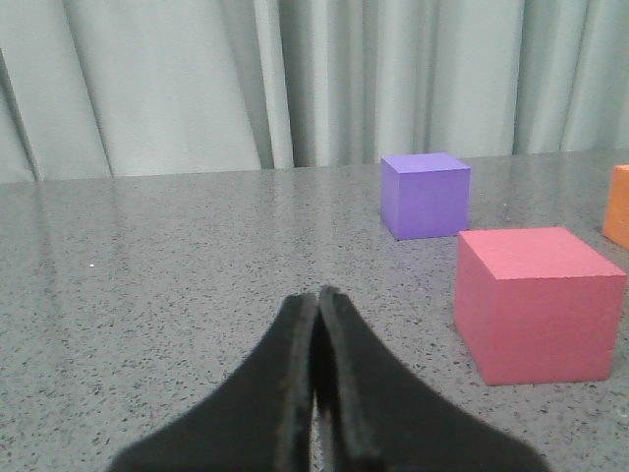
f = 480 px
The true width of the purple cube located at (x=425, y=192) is 8cm.
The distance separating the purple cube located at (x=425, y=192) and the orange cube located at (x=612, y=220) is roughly 15cm.
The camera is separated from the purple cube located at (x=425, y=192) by 40cm.
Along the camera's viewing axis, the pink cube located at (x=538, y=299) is 22cm out.
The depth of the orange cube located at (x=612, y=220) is 39cm.
